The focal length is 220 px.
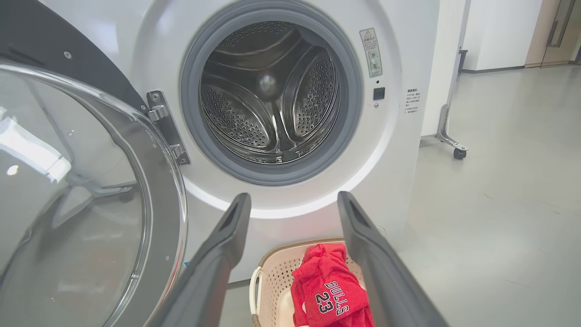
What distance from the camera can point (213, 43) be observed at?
34.0cm

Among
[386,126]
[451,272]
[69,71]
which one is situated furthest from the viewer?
[451,272]

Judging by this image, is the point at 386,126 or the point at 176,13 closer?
the point at 176,13

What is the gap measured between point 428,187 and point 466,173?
29.3 centimetres

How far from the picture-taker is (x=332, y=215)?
520 mm

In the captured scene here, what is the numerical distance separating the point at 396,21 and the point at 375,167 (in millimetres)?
260

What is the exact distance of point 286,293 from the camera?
51.0 cm

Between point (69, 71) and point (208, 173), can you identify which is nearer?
point (69, 71)

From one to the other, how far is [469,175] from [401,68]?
3.204 feet

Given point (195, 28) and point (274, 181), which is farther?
point (274, 181)

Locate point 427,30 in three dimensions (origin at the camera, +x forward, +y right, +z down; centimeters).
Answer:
(34.2, 21.8, -22.7)

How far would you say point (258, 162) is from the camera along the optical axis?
1.452ft

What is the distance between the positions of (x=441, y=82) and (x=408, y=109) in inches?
32.42

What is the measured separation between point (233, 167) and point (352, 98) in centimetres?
26.1

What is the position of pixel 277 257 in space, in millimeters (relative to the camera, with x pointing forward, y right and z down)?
(517, -31, 196)

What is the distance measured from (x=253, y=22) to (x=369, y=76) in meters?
0.212

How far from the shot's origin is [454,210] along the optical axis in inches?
32.94

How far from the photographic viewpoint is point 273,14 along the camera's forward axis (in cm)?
33.3

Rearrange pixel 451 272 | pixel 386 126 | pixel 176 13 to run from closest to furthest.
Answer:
pixel 176 13
pixel 386 126
pixel 451 272

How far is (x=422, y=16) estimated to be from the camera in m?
0.329

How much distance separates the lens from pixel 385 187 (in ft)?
1.648

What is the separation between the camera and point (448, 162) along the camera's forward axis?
114.3 cm

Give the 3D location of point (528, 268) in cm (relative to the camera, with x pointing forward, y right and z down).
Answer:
(62.6, 71.2, 28.4)
